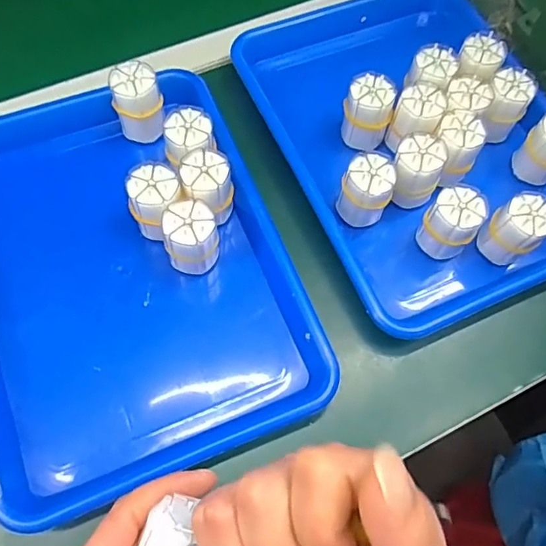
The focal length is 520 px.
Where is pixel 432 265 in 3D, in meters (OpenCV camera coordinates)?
(0.135, -0.006, 0.440)

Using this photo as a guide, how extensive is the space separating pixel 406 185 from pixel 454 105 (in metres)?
0.080

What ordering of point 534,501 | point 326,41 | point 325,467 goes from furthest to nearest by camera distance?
point 534,501
point 326,41
point 325,467

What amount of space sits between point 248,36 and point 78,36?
1.309 feet

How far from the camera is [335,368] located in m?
0.376

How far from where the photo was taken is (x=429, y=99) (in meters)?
0.433

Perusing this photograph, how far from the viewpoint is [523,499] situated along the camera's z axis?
674 millimetres

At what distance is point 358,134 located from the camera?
1.527 feet

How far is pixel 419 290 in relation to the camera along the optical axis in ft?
1.402

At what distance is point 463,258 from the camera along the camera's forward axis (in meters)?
0.446

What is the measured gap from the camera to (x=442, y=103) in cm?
43.3

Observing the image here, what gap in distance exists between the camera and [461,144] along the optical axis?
0.418m

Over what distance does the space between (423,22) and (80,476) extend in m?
0.538

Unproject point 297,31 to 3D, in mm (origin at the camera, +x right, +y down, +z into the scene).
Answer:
(24, -238, 522)

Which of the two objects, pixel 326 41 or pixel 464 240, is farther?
pixel 326 41

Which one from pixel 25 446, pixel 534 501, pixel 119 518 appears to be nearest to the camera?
pixel 119 518

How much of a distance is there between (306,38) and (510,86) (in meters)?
0.203

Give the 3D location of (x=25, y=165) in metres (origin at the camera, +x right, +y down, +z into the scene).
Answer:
(-0.218, -0.095, 0.467)

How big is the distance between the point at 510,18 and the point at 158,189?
1.442ft

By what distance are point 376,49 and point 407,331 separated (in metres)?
0.329

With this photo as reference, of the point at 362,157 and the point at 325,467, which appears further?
the point at 362,157

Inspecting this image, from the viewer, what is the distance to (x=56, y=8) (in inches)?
29.25

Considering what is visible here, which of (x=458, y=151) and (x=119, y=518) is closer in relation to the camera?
(x=119, y=518)
